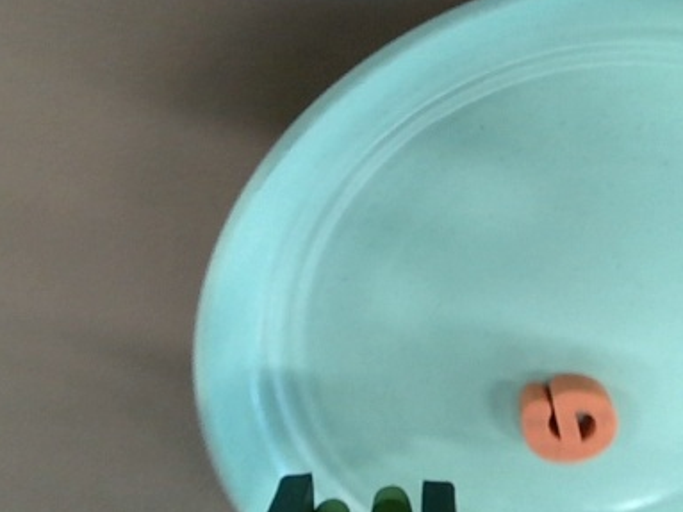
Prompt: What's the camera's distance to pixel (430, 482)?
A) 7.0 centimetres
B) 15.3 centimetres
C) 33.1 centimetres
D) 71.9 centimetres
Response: B

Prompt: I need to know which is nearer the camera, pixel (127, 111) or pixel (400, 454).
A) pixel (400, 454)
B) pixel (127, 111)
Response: B

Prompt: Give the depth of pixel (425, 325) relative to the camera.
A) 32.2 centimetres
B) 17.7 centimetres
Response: B

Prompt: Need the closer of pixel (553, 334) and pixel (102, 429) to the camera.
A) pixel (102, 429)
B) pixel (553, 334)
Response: B

